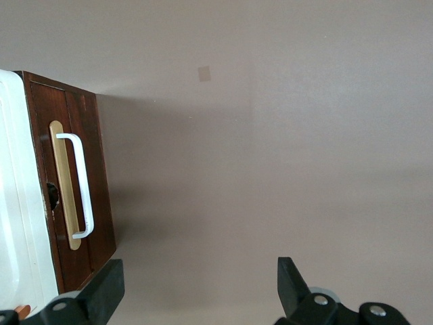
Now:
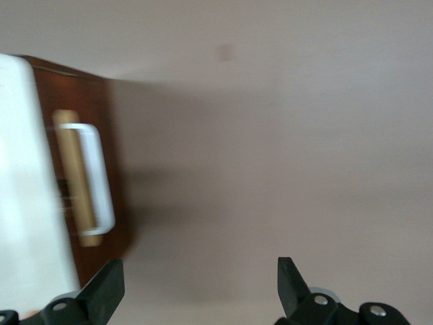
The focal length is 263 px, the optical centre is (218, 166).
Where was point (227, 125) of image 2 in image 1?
[205, 139]
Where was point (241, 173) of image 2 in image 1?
[217, 183]
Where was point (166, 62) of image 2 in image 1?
[150, 81]
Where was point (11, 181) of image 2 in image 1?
[5, 184]
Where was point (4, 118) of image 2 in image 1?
[2, 127]
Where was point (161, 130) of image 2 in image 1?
[143, 142]
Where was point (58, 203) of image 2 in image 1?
[46, 206]
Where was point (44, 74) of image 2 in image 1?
[38, 89]
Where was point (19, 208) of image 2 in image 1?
[11, 209]
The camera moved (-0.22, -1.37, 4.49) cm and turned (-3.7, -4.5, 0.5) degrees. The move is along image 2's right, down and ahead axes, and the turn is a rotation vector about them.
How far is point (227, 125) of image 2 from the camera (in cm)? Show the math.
Match in image 1: (205, 139)
Lens distortion: small
With the camera's turn undone = (205, 139) rotated by (3.7, 4.5, -0.5) degrees = (225, 122)
Disparity in y = 122 - 125 = -3 px, too small to triangulate
Depth by eye ~ 51.0 cm
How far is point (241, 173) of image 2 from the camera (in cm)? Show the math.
Match in image 1: (217, 183)
Lens distortion: small
With the camera's turn undone = (217, 183) rotated by (3.7, 4.5, -0.5) degrees = (238, 166)
Disparity in y = 166 - 173 = -7 px, too small to triangulate
Depth by eye ~ 52.7 cm
